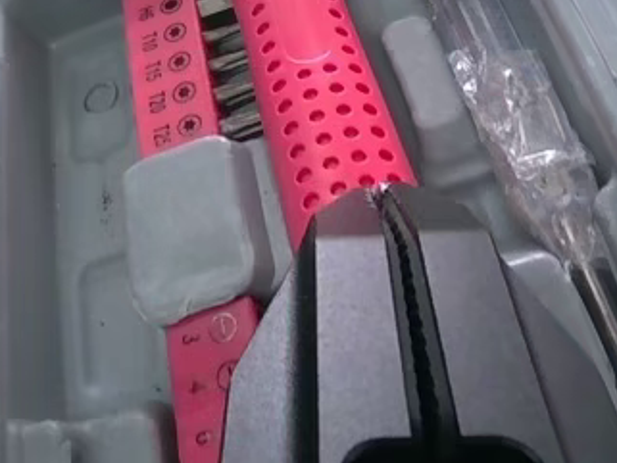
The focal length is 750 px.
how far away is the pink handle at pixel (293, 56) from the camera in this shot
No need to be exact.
134 millimetres
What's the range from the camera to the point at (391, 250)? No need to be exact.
75 millimetres
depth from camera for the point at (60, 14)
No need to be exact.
165 millimetres
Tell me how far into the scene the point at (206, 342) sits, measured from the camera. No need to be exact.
122 millimetres
